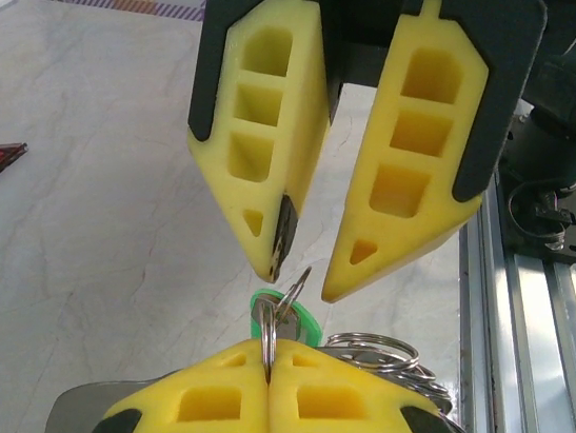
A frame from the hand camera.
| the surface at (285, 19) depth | 3.5in. |
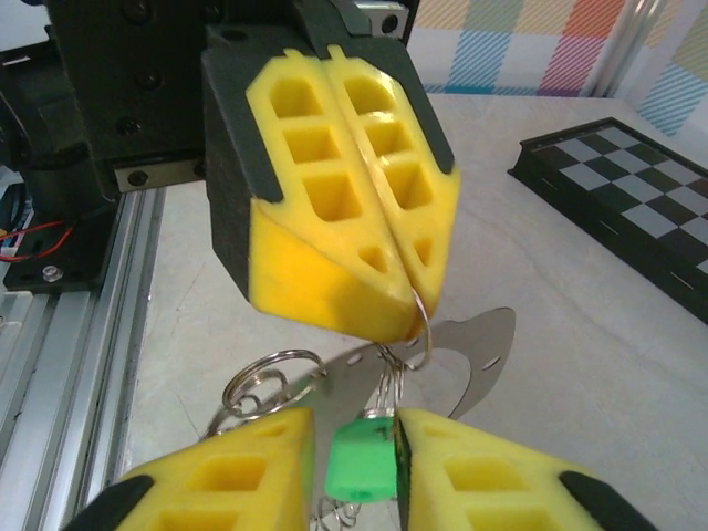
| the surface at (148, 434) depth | 10.8in. |
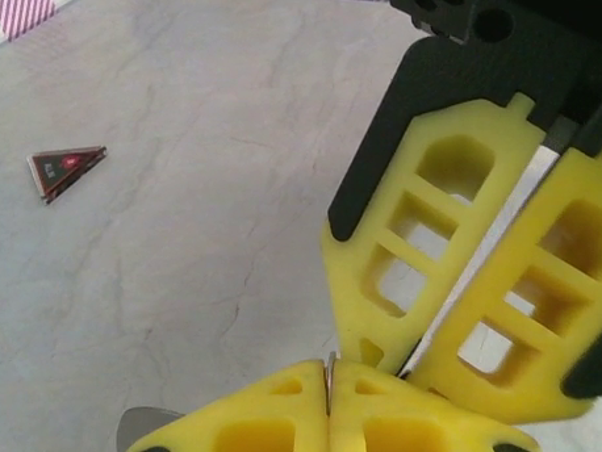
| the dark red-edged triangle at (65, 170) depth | 16.9in. |
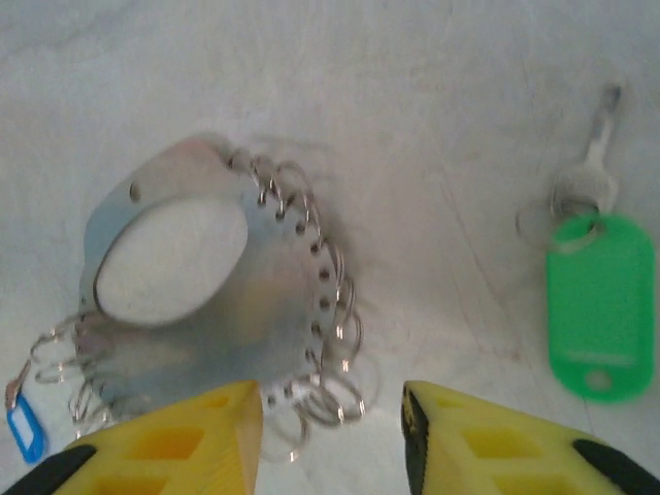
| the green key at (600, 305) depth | 3.8in. |
